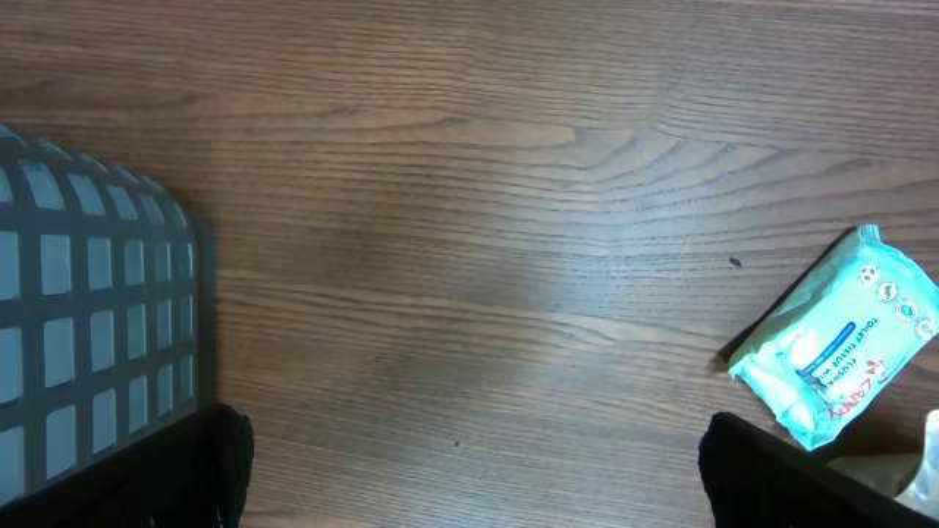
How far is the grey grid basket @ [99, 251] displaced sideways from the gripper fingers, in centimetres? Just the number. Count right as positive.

-16.6

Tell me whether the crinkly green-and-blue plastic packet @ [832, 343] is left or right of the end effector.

right

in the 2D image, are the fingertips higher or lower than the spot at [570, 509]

higher

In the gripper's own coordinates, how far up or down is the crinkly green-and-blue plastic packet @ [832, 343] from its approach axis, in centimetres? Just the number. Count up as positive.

-9.2

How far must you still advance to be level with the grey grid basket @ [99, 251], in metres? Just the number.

0.121

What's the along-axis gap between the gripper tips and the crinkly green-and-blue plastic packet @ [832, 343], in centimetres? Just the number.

15.9

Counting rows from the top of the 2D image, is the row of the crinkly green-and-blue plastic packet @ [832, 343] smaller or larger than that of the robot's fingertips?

smaller

